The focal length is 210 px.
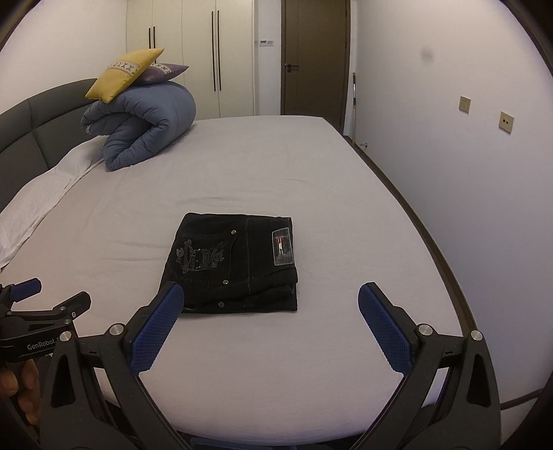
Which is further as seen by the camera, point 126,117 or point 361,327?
point 126,117

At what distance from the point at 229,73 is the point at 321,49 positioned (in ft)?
4.043

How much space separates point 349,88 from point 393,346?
309.4 centimetres

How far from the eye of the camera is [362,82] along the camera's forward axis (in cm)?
203.9

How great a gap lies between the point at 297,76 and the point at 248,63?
686 millimetres

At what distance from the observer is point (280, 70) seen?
7.222 ft

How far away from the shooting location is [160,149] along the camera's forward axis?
94.4 centimetres

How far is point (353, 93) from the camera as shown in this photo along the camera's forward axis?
2.314 meters

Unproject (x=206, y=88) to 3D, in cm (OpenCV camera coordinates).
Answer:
(-80.4, -166.5, 205.0)

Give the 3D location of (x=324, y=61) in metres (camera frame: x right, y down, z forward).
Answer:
(0.657, -2.176, 2.092)

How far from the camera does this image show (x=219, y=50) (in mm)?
1746

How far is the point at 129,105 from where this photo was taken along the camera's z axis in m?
0.761

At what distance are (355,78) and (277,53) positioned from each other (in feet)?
3.520

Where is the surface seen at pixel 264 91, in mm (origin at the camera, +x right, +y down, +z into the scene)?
(-118, -1793, 2368)

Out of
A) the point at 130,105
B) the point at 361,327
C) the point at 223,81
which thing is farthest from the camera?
the point at 223,81

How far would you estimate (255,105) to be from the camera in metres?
2.282

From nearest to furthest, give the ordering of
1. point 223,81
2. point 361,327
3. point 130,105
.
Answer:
1. point 361,327
2. point 130,105
3. point 223,81

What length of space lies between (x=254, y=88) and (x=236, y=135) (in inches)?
65.11

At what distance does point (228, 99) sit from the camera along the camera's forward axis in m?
2.190

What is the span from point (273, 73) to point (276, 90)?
0.256 m

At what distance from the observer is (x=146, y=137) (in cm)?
85.6

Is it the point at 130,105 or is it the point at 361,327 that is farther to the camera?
the point at 130,105
